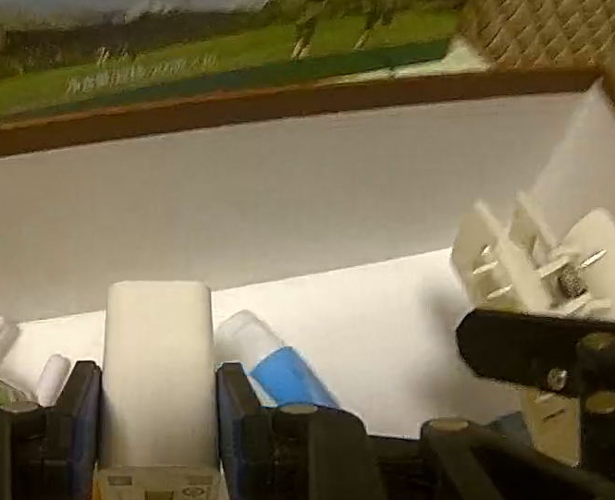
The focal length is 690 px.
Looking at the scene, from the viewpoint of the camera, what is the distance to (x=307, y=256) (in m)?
0.27

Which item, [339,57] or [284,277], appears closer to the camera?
[284,277]

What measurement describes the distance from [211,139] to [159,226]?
40mm

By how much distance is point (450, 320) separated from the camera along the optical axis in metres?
0.28

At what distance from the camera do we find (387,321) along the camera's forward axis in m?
0.28

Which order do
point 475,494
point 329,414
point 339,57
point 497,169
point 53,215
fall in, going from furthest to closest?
point 339,57 > point 497,169 > point 53,215 > point 329,414 > point 475,494

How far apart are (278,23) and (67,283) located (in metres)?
0.15

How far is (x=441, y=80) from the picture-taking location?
8.12 inches

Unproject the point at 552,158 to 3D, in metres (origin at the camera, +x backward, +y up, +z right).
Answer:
(-0.261, 0.034, 0.098)

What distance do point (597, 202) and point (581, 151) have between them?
20mm

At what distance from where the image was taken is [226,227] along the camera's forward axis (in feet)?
0.76

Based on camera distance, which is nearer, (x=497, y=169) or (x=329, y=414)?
(x=329, y=414)

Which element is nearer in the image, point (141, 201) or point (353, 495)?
point (353, 495)

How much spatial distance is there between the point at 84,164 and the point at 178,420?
0.09 meters

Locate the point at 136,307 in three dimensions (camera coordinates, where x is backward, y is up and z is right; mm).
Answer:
(-124, -11, -31)

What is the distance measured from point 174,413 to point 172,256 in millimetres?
125

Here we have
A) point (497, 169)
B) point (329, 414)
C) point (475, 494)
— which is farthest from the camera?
point (497, 169)

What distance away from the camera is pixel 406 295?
28.7 cm

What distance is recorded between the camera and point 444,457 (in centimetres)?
8.0

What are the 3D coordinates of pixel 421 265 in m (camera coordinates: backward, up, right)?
(-0.296, -0.007, 0.049)

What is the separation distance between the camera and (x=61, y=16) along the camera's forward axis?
247 mm

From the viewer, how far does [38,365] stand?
0.23m

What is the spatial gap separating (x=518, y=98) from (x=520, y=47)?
0.41m
